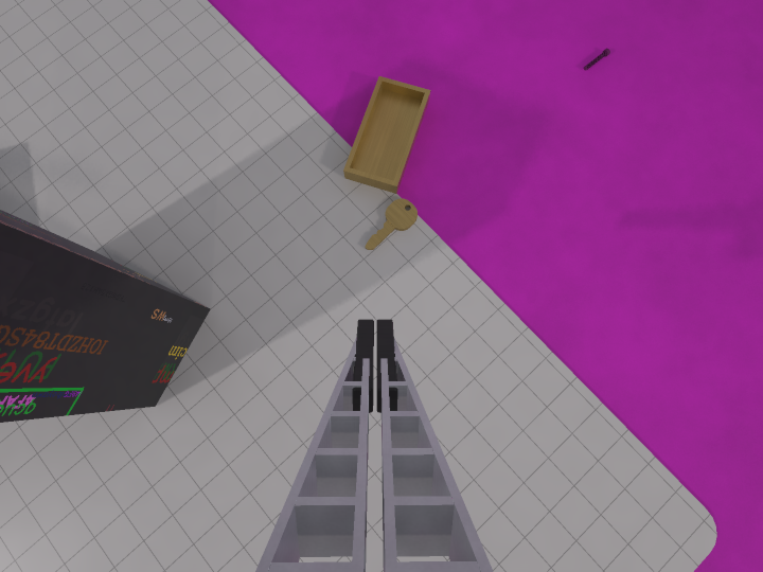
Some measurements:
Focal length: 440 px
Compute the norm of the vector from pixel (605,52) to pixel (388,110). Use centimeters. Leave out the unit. 15.8
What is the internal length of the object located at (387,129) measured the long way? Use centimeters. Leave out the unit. 6.6
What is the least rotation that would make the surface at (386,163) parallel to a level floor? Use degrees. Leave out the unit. 0
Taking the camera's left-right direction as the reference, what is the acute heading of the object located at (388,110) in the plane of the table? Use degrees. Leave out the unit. 72
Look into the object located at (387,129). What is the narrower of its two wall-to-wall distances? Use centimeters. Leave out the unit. 3.0
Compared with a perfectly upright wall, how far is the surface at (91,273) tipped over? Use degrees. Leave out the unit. 0
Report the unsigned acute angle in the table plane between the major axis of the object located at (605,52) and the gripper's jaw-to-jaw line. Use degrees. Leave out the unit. 39
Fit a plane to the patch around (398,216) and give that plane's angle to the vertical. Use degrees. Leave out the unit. 90
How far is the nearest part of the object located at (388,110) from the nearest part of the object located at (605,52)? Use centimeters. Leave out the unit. 11.1
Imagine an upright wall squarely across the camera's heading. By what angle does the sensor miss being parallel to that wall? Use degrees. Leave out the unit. 78
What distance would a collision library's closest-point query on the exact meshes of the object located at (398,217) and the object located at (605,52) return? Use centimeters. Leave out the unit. 15.8
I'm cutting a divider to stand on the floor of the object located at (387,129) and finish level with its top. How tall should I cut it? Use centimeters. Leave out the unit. 0.8
